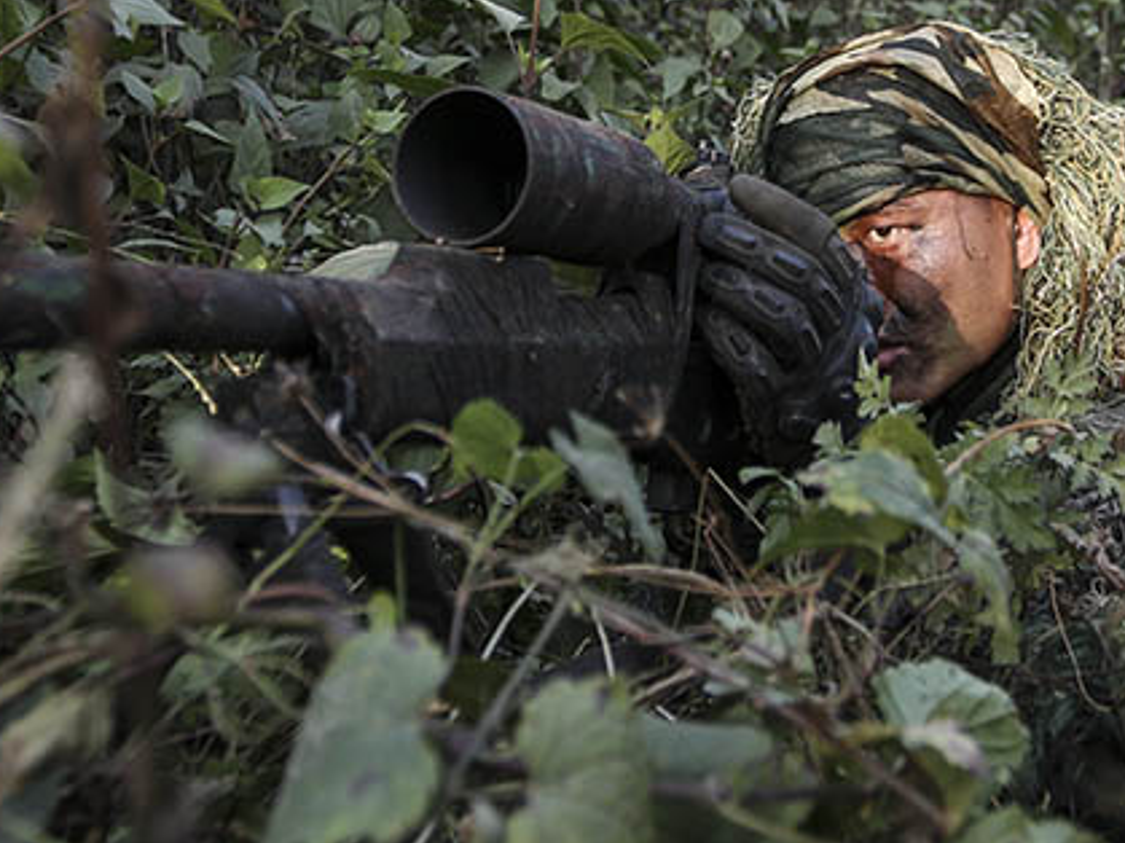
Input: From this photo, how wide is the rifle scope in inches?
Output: Looks like 2.7 inches.
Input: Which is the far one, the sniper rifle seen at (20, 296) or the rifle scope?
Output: The rifle scope is deeper.
